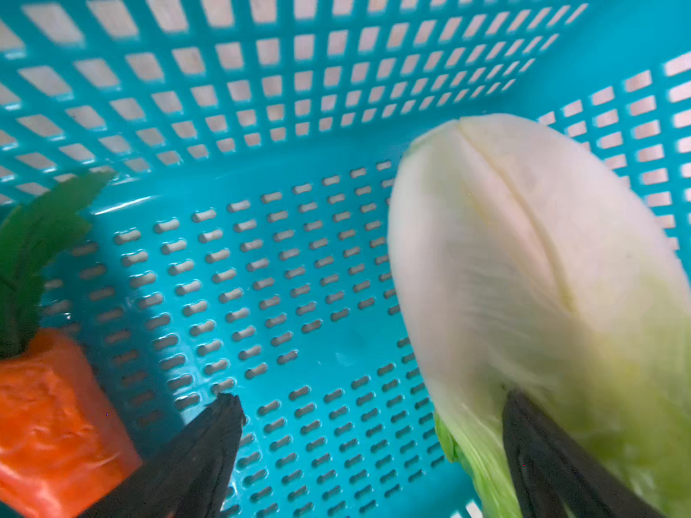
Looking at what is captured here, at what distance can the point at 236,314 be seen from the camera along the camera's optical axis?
0.142m

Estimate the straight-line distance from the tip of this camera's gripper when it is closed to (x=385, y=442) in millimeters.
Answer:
86

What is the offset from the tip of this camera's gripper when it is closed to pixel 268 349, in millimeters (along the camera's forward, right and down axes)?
(50, -43, -6)

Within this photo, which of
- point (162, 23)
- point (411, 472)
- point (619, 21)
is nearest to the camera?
point (162, 23)

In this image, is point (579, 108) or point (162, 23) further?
point (579, 108)

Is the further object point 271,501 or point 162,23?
point 271,501

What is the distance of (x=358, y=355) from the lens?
157 mm

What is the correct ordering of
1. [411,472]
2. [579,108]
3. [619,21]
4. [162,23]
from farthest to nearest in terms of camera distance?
[411,472] → [579,108] → [619,21] → [162,23]

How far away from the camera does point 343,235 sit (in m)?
0.151

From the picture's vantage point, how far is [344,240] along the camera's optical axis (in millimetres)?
151

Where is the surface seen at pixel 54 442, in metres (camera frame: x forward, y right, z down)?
(0.105, -0.094, 0.055)

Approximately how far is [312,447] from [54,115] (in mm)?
158

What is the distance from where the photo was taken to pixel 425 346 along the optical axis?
104mm

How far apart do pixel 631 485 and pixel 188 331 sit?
0.545ft

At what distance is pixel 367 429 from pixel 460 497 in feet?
0.227

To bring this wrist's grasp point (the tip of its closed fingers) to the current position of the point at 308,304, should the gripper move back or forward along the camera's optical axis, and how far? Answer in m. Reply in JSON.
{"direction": "forward", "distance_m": 0.053}

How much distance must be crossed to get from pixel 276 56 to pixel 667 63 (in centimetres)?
16.1

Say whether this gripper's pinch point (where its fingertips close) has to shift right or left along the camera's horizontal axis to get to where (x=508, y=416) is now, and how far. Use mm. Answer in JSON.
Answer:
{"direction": "right", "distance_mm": 45}

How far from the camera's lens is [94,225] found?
127 millimetres

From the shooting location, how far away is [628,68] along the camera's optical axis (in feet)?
0.393

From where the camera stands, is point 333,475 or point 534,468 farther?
point 333,475

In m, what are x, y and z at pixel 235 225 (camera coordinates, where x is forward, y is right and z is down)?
(0.139, -0.051, -0.015)

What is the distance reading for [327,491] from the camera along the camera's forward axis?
158 mm

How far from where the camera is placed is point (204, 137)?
11.1 centimetres

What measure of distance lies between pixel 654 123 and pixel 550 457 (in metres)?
0.146

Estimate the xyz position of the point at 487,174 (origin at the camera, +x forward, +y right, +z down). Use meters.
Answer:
(0.092, 0.047, -0.026)

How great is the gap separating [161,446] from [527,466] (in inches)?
5.75
